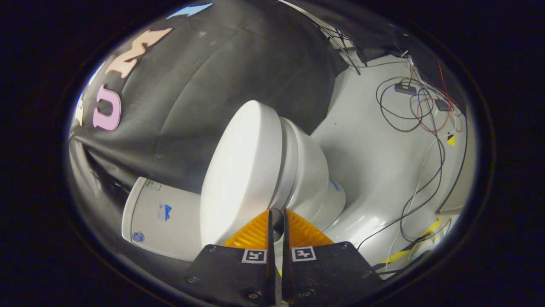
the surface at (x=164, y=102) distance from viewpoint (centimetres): 42.8
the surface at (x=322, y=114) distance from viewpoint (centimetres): 74.0
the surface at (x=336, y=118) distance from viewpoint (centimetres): 67.2
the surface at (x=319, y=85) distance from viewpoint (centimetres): 63.2
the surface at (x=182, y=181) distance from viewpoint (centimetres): 73.2
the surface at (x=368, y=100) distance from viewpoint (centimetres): 52.6
